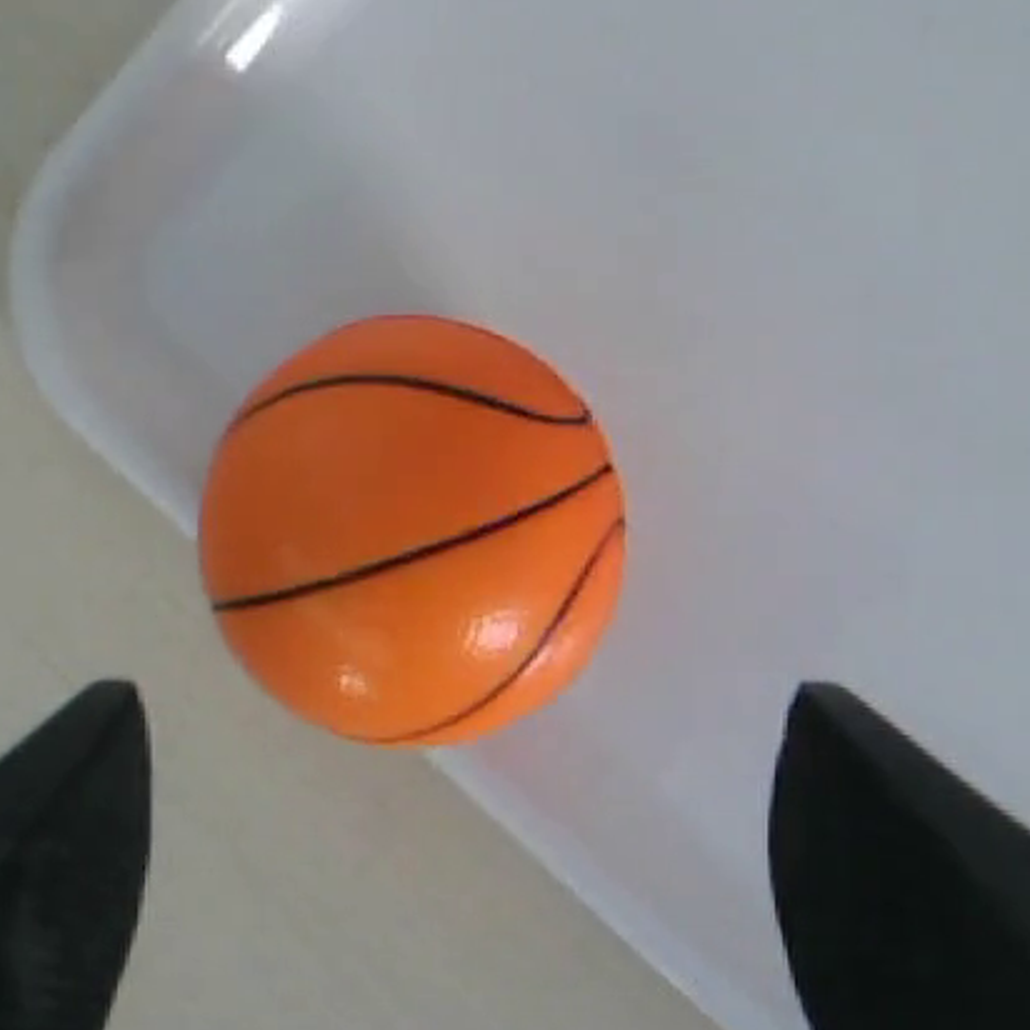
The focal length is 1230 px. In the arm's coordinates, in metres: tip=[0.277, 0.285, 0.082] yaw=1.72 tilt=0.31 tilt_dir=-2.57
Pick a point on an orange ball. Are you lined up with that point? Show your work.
Orange ball: pixel (413, 506)
Spot straight below the gripper: (496, 693)
Gap right in the image: about -0.010 m
Gap up in the image: about 0.023 m
Image right, in the arm's axes = (cos(yaw), sin(yaw)) = (cos(1.72), sin(1.72)) = (-0.149, 0.989)
Image up, in the arm's axes = (-sin(yaw), cos(yaw)) = (-0.989, -0.149)
Move = gap right * image right + gap up * image up = -0.010 * (-0.149, 0.989) + 0.023 * (-0.989, -0.149) = (-0.021, -0.013) m
Goal = tip + move = (0.277, 0.285) + (-0.021, -0.013) = (0.256, 0.272) m
Distance to move = sqrt((-0.021)^2 + (-0.013)^2) = 0.025 m
Lined up (within 0.02 m)? 0.025 >= 0.02, so no
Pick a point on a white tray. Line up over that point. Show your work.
White tray: pixel (881, 201)
Spot straight below the gripper: (496, 693)
Gap right in the image: about 0.053 m
Gap up in the image: about 0.066 m
Image right, in the arm's axes = (cos(yaw), sin(yaw)) = (cos(1.72), sin(1.72)) = (-0.149, 0.989)
Image up, in the arm's axes = (-sin(yaw), cos(yaw)) = (-0.989, -0.149)
Move = gap right * image right + gap up * image up = 0.053 * (-0.149, 0.989) + 0.066 * (-0.989, -0.149) = (-0.073, 0.043) m
Goal = tip + move = (0.277, 0.285) + (-0.073, 0.043) = (0.204, 0.328) m
Distance to move = sqrt((-0.073)^2 + 0.043^2) = 0.085 m
Lined up to begin with (within 0.02 m)? 0.085 >= 0.02, so no
